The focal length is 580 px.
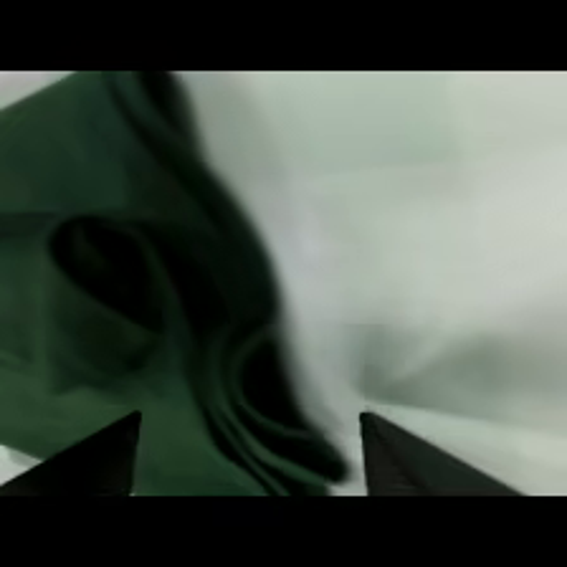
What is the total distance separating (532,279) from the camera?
0.14 m

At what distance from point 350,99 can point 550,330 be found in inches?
3.00

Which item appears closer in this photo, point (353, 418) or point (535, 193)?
point (535, 193)

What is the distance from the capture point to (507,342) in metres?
0.15

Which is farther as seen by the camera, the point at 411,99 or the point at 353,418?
the point at 353,418

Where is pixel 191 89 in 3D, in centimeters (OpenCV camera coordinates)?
(-1.6, -6.7, 17.2)

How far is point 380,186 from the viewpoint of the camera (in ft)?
0.50

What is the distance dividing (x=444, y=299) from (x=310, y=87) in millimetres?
67

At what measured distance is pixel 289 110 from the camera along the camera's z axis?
157 mm

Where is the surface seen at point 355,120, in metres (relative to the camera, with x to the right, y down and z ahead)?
(0.028, -0.050, 0.148)

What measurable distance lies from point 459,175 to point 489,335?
4.4cm

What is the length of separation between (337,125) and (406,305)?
0.175ft

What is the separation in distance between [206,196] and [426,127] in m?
0.07

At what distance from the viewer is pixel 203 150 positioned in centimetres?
18.0

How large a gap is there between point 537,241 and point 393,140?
4.2cm

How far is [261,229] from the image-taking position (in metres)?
0.18

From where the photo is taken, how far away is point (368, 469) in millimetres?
189

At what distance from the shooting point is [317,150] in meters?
0.16

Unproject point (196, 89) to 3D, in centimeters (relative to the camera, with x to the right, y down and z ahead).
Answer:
(-1.5, -6.6, 17.1)

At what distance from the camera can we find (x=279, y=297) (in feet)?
0.62
